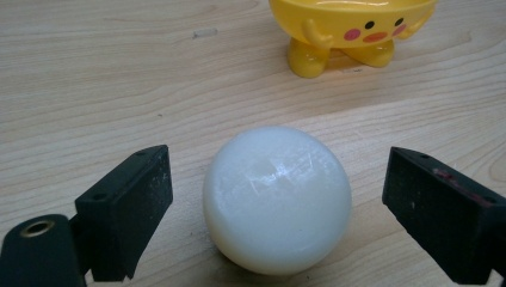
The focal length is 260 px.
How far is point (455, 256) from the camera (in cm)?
6.6
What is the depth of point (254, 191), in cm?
10.6
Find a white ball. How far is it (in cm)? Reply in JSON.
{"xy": [278, 190], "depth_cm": 10.6}
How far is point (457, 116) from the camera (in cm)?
18.6
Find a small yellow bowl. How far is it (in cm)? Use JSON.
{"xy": [356, 26], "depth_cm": 15.7}
